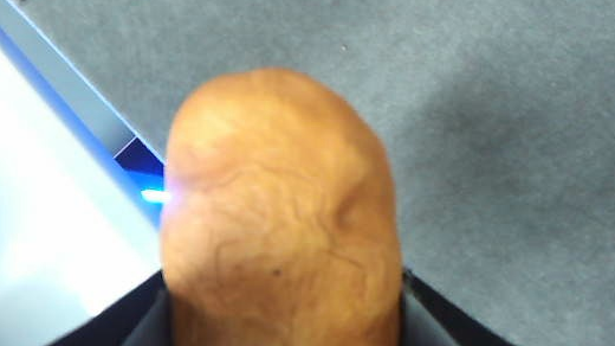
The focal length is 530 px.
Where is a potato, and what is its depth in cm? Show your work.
Position in the image: (280, 261)
Endpoints: (162, 264), (401, 264)
Size in pixels = 401 - 162 = 239 px
Real size: about 4.9 cm
Distance from the camera = focal length * real size / size in pixels = 530 * 4.9 / 239 = 10.9 cm
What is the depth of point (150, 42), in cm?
27.7
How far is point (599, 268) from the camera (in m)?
0.247
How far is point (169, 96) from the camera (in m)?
0.276
